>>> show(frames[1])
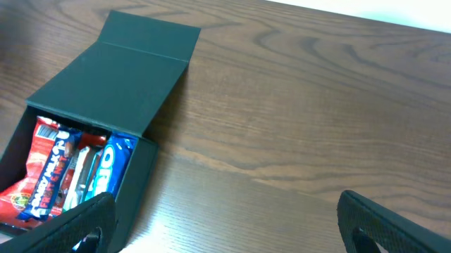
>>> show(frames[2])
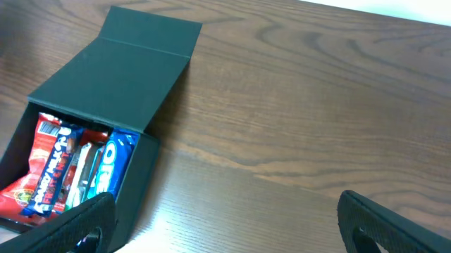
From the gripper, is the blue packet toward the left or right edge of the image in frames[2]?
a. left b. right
a
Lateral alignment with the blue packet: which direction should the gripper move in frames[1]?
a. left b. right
a
